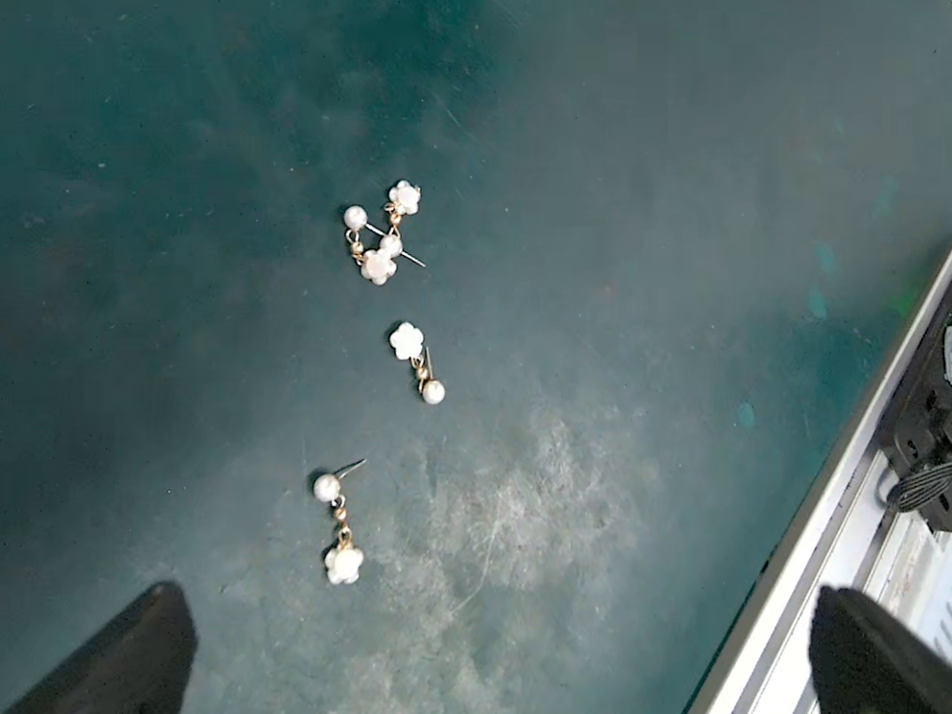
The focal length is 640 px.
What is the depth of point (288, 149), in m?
0.223
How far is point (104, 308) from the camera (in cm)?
18.7
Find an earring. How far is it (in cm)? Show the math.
Location: (408, 338)
Endpoints: (399, 324), (436, 403)
Size in the image = √((436 - 399)² + (403 - 324)²) = 87 px
Physical size ≈ 2.9 cm
Depth = focal length × physical size / size in the image = 640 × 2.9 / 87 = 21.3 cm
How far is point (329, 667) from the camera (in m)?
0.198
